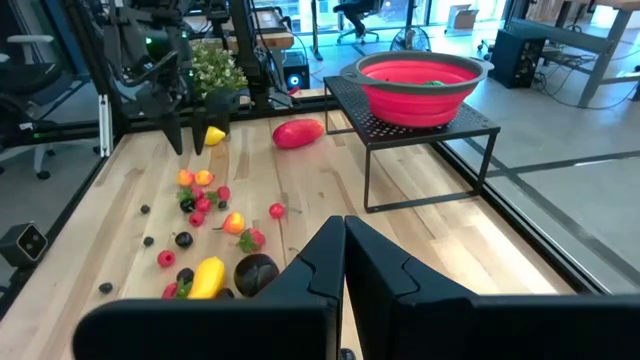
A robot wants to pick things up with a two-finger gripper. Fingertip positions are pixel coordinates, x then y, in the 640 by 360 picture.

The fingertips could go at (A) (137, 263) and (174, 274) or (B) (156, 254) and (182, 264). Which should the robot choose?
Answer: B

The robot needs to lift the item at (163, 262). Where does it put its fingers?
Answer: [[150, 254], [186, 266]]

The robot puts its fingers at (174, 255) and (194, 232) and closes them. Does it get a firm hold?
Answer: Yes

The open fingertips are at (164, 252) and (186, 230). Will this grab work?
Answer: No

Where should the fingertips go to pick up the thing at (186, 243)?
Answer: [[169, 249], [199, 238]]

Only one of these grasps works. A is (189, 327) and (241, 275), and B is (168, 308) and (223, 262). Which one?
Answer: B

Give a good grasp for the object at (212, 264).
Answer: [[187, 314], [195, 261]]

